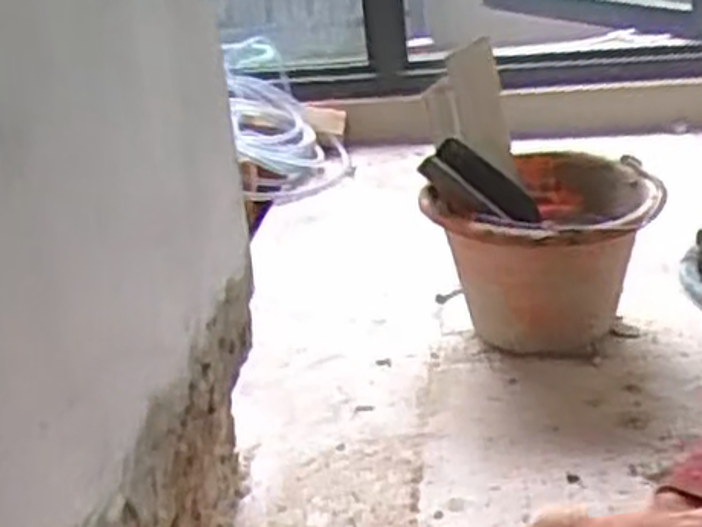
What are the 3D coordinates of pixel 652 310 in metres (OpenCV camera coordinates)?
(0.408, 0.064, 1.376)

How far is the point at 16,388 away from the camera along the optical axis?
1.423 ft

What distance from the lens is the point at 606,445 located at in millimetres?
878

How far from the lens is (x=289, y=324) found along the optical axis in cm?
132.8

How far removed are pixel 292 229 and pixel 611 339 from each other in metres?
0.540

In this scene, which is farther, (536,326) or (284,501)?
(536,326)

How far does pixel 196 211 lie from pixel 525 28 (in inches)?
59.86

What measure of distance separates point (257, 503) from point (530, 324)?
326 millimetres

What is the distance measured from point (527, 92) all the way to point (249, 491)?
943 mm

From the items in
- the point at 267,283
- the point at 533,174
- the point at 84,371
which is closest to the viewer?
the point at 84,371

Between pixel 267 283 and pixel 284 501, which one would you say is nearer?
pixel 284 501

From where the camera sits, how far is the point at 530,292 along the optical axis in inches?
38.11

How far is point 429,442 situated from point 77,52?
1.675 feet

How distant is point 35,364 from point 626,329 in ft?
2.372

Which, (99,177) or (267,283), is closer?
(99,177)

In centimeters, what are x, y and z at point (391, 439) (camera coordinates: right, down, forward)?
(3.6, 15.5, 91.3)

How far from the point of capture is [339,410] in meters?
0.944

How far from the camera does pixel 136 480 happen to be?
1.859ft

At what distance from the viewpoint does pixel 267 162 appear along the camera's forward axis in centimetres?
148.5

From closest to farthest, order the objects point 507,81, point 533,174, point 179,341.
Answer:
point 179,341, point 533,174, point 507,81

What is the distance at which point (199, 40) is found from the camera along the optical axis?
26.13 inches

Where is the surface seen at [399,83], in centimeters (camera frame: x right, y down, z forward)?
(7.6, -28.4, 162.2)

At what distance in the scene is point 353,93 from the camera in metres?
1.624
